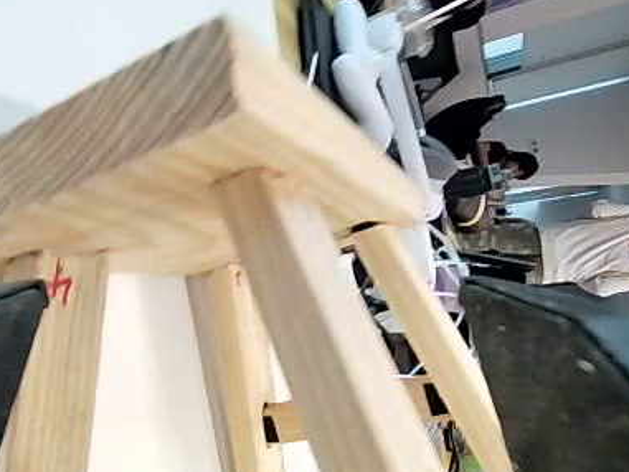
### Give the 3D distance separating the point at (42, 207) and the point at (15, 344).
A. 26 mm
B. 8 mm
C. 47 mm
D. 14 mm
C

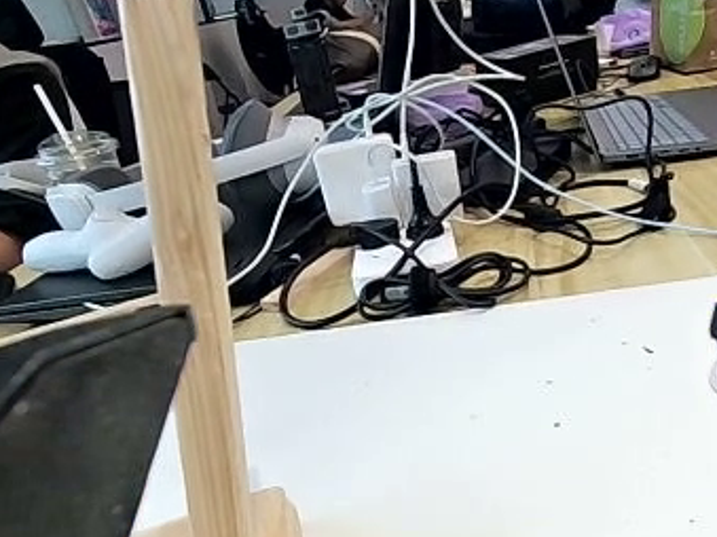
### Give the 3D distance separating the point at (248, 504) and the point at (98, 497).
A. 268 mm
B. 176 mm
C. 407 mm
B

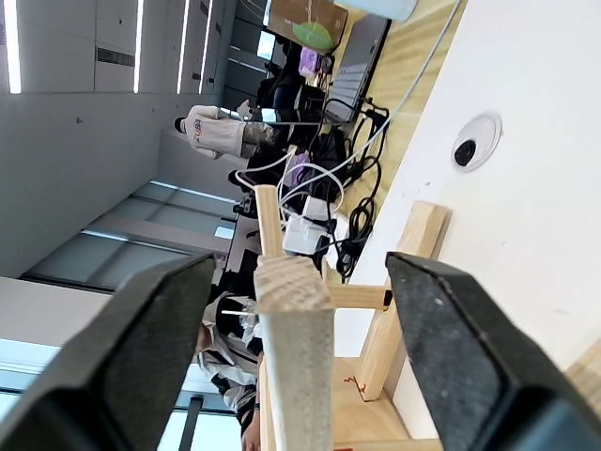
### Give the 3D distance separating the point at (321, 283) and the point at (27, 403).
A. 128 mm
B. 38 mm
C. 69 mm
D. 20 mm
C

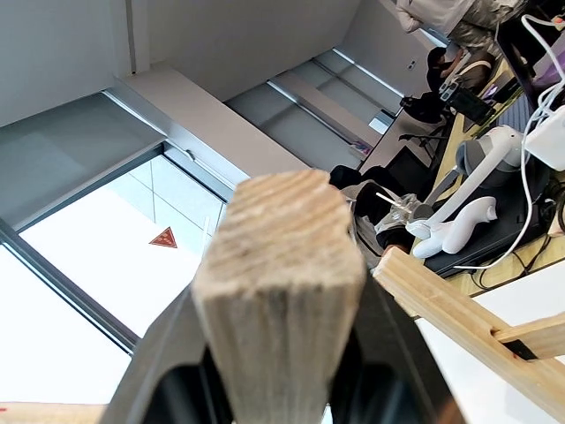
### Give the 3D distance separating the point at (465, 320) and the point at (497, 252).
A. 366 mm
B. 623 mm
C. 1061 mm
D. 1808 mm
A

